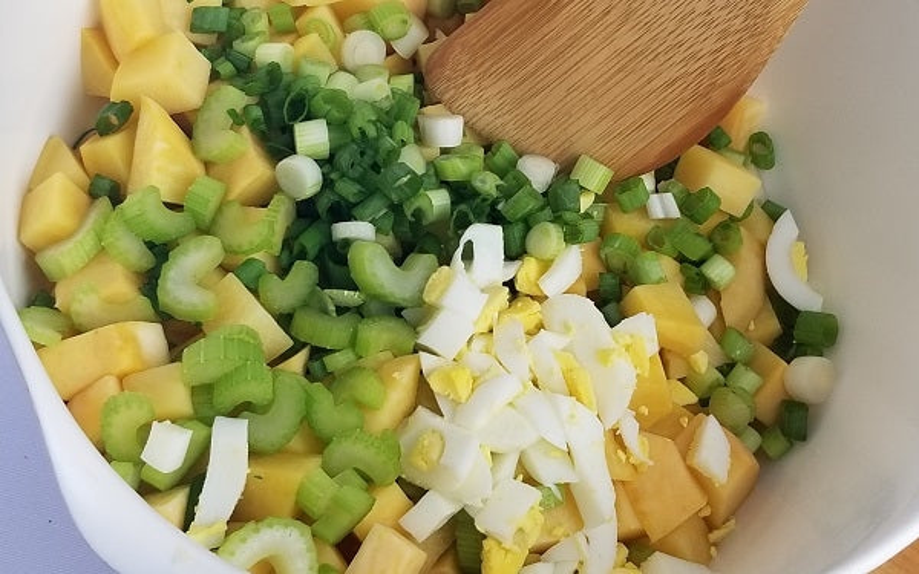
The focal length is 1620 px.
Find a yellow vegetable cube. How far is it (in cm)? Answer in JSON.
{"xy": [103, 355], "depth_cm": 35.1}
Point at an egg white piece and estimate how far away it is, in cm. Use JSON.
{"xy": [587, 463], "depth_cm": 37.5}
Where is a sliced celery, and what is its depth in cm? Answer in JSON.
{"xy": [189, 277], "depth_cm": 36.3}
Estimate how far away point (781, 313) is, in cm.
42.6
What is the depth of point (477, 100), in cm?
41.5
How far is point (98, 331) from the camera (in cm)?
35.2
